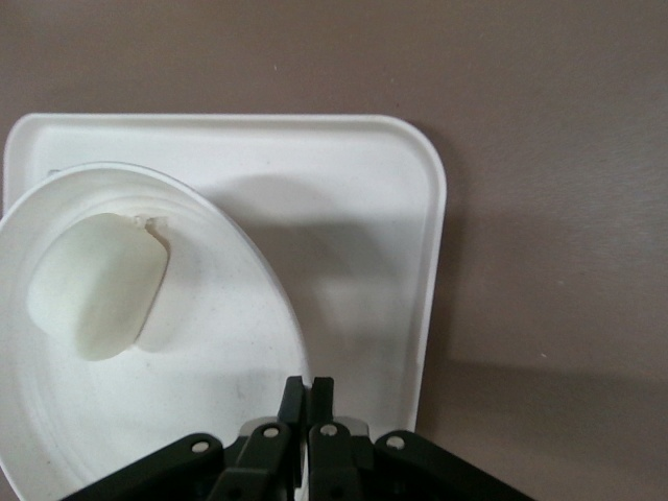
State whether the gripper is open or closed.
The gripper looks closed, or nearly so, at the rim of the dish.
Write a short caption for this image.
Gripper at a white dish's rim
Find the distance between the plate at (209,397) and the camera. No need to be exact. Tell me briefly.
Roughly 0.18 metres from the viewpoint.
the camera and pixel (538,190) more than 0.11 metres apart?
Yes
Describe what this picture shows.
A black gripper is at the edge of a round white dish holding a smooth, pale rounded object, with a white rectangular tray beneath it on a brown surface.
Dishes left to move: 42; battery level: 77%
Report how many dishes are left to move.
There are 42 dishes left to move.
